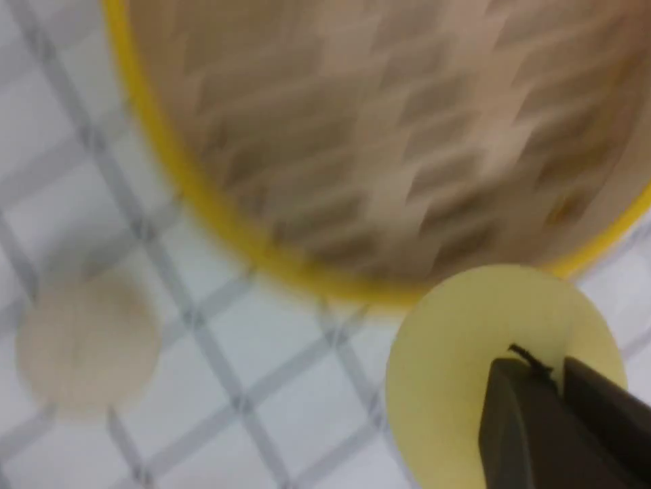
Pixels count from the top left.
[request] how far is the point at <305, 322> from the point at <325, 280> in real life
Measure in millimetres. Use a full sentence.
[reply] The Euclidean distance from the point at <325, 280> to the point at <305, 322> measures 62 mm.
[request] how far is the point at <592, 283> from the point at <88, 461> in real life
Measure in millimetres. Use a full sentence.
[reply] The Euclidean distance from the point at <88, 461> to the point at <592, 283> measures 236 mm.
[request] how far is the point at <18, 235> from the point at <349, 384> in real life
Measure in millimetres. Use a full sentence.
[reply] The Euclidean distance from the point at <349, 384> to the point at <18, 235> measures 152 mm.
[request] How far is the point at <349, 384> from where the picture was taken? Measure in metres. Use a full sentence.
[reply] From where the picture was taken, the point at <349, 384> is about 0.269 m away.
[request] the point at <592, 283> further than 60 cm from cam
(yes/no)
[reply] No
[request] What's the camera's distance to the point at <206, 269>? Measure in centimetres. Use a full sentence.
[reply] From the lens, the point at <206, 269> is about 25.7 cm away.
